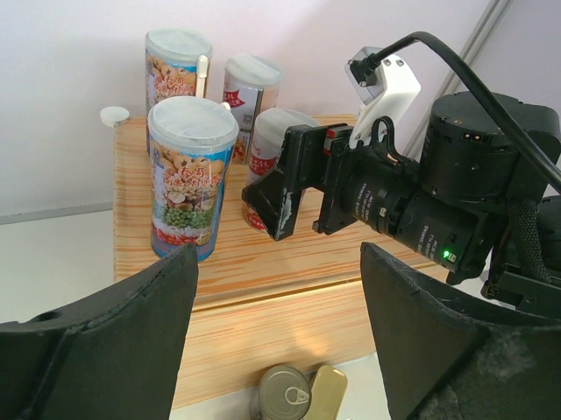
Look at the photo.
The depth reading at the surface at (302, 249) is 37.2 cm.
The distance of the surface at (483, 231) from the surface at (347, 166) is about 10.8 cm.
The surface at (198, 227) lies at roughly 29.5 cm from the camera.
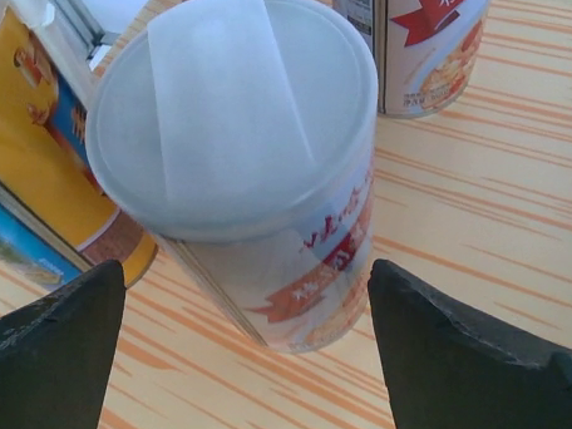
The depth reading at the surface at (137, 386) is 19.6 cm.
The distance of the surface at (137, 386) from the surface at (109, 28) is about 72.4 cm.
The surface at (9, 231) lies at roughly 15.0 cm from the camera.
